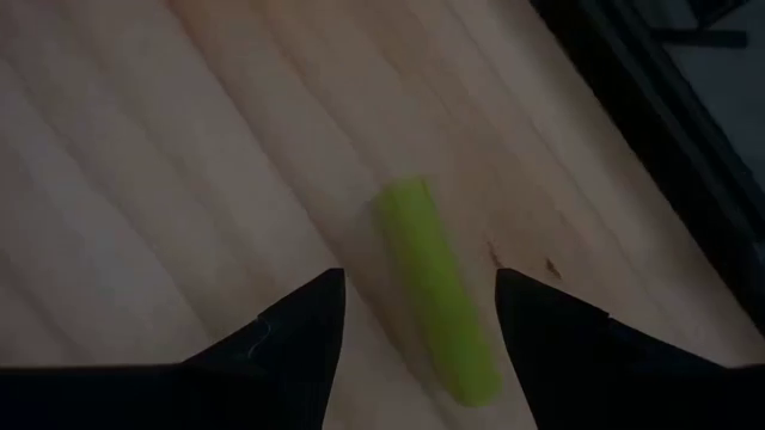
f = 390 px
* **fingertip distance (the lime green block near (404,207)):** 4 cm
